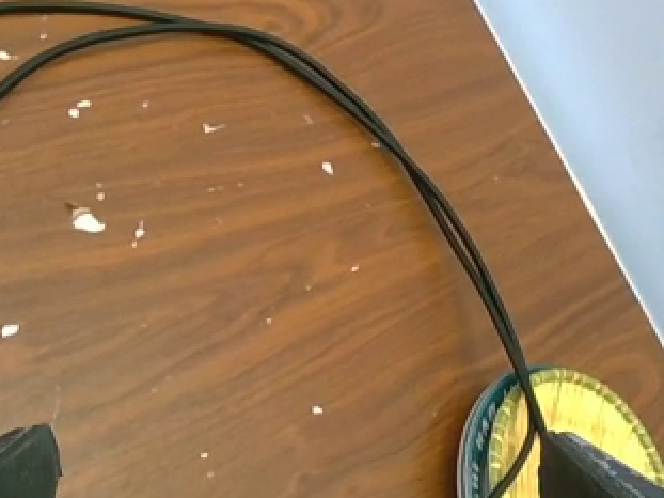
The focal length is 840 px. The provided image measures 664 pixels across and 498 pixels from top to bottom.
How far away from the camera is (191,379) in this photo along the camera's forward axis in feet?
1.52

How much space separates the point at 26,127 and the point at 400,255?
0.859 feet

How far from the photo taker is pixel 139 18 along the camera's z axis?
1.813 ft

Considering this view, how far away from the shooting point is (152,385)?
44.8 centimetres

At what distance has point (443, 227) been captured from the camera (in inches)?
24.79

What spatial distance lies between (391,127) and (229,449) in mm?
301

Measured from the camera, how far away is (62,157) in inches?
18.81

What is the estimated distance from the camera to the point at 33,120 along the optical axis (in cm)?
47.8

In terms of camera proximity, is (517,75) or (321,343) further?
(517,75)

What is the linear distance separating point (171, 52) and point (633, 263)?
1.606ft

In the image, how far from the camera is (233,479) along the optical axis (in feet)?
1.48

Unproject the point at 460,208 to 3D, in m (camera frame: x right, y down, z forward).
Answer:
(0.100, -0.031, 0.657)

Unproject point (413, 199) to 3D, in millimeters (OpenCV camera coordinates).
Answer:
(61, -36, 628)

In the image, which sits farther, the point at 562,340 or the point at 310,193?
the point at 562,340

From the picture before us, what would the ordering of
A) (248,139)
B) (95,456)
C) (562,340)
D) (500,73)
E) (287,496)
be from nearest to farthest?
(95,456) → (287,496) → (248,139) → (562,340) → (500,73)

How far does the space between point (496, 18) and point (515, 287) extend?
334mm

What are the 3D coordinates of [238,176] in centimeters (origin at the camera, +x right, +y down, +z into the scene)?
(-6.1, -4.6, 54.4)

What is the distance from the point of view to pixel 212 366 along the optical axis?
0.47 metres

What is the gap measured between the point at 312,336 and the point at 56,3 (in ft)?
0.84

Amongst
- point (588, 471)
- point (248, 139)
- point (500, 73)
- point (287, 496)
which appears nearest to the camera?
point (588, 471)

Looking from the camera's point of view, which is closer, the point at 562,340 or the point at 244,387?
the point at 244,387

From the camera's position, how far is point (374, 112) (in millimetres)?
648

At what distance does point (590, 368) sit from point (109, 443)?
1.326 ft
